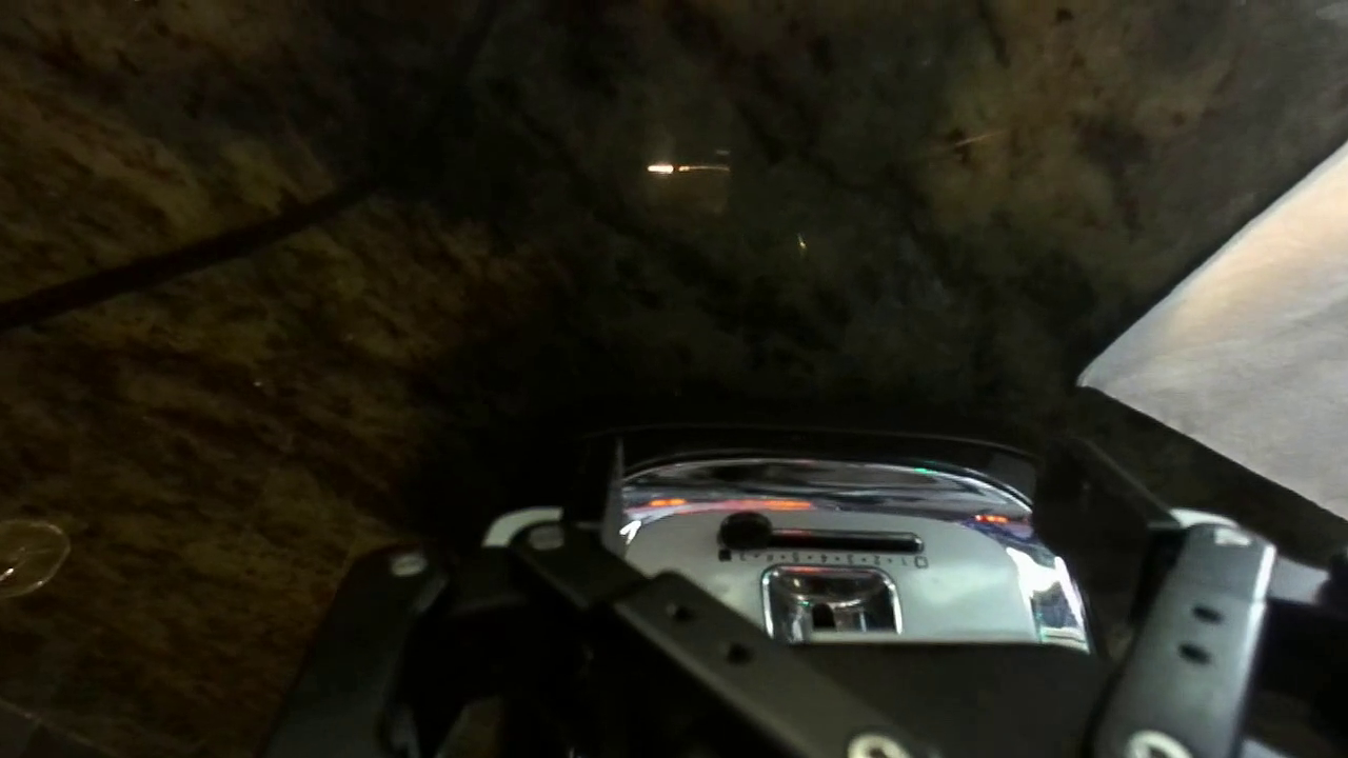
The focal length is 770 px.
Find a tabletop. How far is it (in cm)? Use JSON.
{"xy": [262, 400], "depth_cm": 24.6}
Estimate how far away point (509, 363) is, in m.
0.236
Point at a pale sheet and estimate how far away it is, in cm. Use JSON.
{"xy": [1242, 347], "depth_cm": 22.8}
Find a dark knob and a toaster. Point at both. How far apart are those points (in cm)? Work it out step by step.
Dark knob: at (746, 532), depth ≈ 20.5 cm
Toaster: at (975, 595), depth ≈ 20.0 cm
Gap across the image ≈ 6.1 cm
Depth gap = 20.5 − 20.0 = 0.5 cm
Total distance = √(gap across the image² + depth gap²) = √(6.1² + 0.5²) = 6.1 cm
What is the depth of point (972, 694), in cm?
8.7
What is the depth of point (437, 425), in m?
0.255
